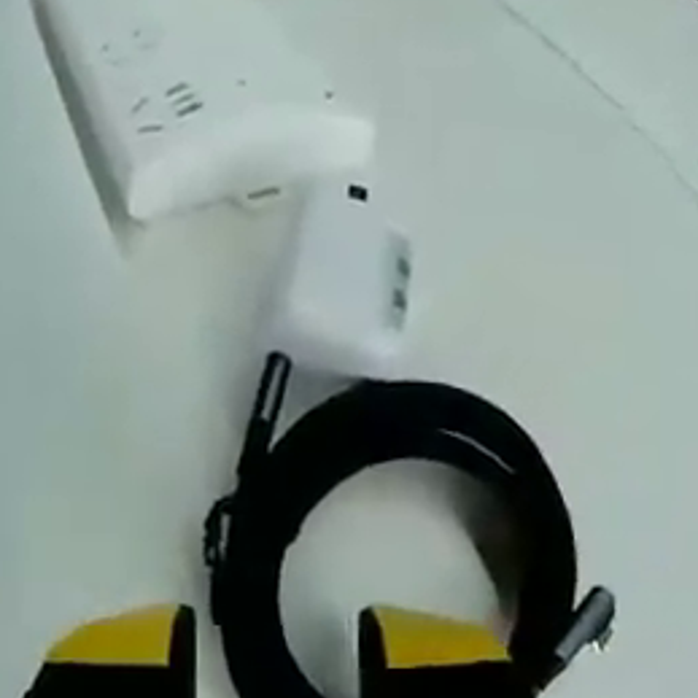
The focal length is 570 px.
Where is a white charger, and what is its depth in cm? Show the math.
Location: (346, 284)
Opposite edges: (283, 265), (410, 291)
Apparent size = sqrt((410 - 283)^2 + (291 - 265)^2) = 130 px
True size ≈ 3.3 cm
Distance from the camera = focal length * true size / apparent size = 570 * 3.3 / 130 = 14.5 cm
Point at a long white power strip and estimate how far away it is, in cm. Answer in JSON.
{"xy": [208, 109], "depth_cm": 17.1}
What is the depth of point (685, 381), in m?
0.190
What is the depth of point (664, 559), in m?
0.155
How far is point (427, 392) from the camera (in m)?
0.141
